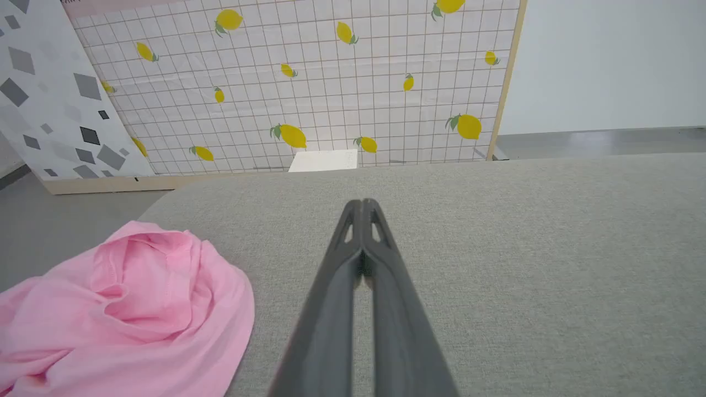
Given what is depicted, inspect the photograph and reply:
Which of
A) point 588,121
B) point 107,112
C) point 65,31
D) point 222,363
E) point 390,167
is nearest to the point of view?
point 222,363

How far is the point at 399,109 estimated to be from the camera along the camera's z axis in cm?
84.6

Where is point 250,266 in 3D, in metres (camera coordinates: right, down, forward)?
(-0.104, 0.082, 0.280)

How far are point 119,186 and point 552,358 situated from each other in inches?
55.01

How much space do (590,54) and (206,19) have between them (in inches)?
48.27

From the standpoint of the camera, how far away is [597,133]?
1050mm

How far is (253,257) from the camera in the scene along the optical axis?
28.8 centimetres

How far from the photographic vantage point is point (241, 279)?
0.816 feet

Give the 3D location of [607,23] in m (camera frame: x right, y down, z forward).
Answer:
(0.838, -0.535, 0.823)

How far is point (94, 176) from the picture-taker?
40.84 inches

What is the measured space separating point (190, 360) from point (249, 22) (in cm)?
79.6

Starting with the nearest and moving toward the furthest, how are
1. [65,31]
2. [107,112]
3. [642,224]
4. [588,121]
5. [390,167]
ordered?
[642,224] → [390,167] → [65,31] → [107,112] → [588,121]

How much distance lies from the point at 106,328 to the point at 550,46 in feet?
4.042

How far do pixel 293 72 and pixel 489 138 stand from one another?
2.164 ft

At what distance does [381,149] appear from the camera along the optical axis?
0.931 metres

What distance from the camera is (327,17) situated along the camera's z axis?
27.80 inches

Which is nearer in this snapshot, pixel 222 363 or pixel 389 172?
pixel 222 363

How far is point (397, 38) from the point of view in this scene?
28.80 inches

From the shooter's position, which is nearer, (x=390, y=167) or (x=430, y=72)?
(x=390, y=167)

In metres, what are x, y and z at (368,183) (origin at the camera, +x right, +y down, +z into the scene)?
(0.026, -0.007, 0.391)

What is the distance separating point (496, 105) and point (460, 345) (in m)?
0.819

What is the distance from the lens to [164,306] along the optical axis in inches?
8.00

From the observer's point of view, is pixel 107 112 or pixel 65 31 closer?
pixel 65 31
